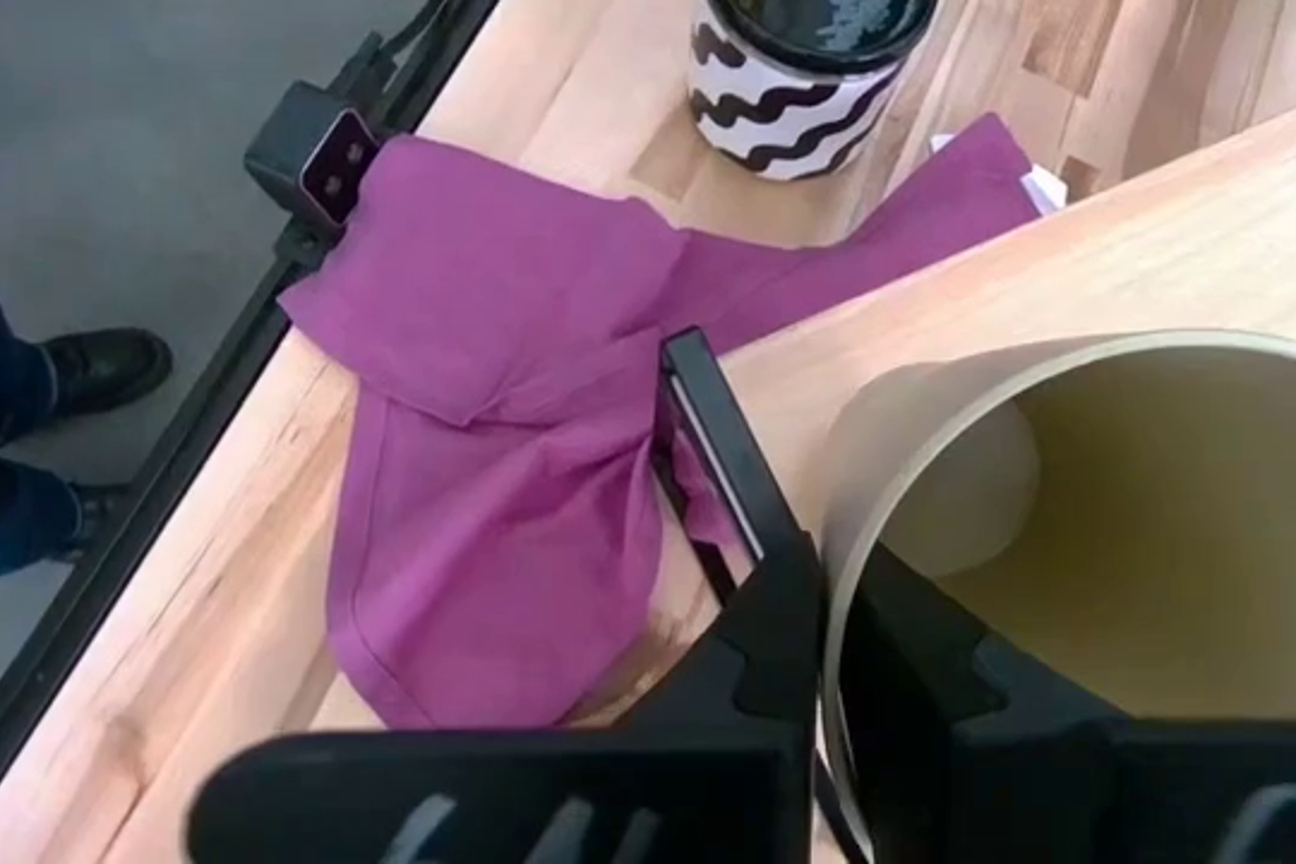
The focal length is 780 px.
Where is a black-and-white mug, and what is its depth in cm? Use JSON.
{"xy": [795, 58], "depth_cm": 31.9}
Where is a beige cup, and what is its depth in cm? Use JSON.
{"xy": [1172, 500], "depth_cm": 13.8}
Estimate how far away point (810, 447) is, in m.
0.234
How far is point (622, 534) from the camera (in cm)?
35.7
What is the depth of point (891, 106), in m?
0.435
